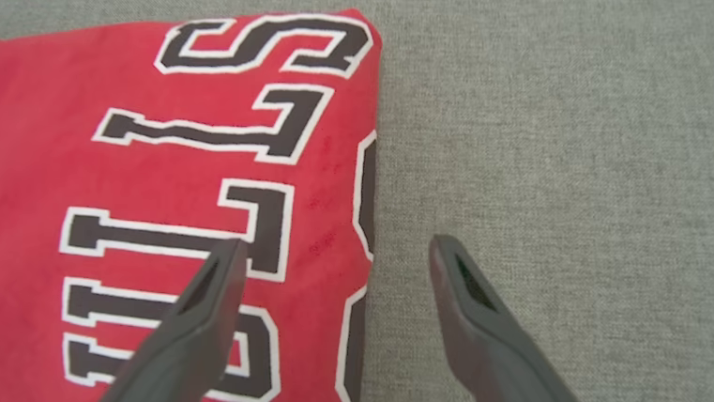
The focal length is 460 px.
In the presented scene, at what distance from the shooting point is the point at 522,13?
18.1 cm

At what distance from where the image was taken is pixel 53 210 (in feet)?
0.427

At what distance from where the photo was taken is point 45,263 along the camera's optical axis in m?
0.126

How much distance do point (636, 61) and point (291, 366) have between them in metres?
0.159

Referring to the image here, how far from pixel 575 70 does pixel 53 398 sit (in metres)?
0.196

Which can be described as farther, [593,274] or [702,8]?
[702,8]

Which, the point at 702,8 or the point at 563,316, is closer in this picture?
the point at 563,316

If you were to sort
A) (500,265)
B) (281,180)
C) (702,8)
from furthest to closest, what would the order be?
(702,8) → (500,265) → (281,180)

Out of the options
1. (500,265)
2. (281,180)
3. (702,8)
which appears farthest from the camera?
(702,8)

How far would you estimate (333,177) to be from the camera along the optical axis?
13.3cm

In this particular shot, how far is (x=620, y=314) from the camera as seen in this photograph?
0.140 m

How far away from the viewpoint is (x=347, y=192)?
0.133m

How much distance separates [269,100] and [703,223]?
142 mm

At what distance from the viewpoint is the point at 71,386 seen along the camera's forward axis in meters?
0.117

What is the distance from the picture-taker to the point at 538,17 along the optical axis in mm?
179

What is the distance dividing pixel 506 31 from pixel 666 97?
0.199 feet

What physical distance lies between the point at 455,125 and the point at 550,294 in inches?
2.59

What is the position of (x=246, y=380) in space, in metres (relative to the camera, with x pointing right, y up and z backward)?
(-0.028, -0.046, -0.114)

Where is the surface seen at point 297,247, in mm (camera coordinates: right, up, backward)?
(-16, -13, -125)

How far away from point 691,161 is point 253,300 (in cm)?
14.8

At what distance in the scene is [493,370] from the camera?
0.244 ft

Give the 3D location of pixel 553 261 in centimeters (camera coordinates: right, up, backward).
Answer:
(6.3, -1.9, -14.7)

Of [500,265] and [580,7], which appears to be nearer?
[500,265]
